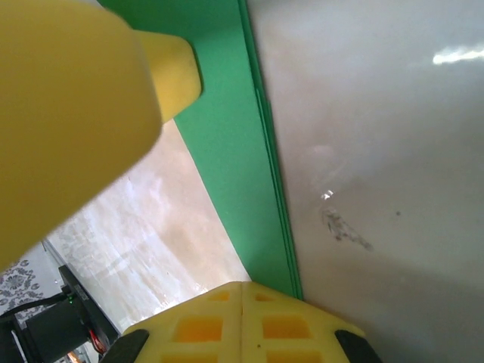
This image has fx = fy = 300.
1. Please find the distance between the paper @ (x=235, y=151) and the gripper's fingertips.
Distance is 0.048 m.
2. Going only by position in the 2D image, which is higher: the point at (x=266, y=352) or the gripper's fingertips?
In the 2D image, the gripper's fingertips appear higher than the point at (x=266, y=352).
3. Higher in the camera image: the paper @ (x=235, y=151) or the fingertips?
In the camera image, the paper @ (x=235, y=151) appears higher than the fingertips.
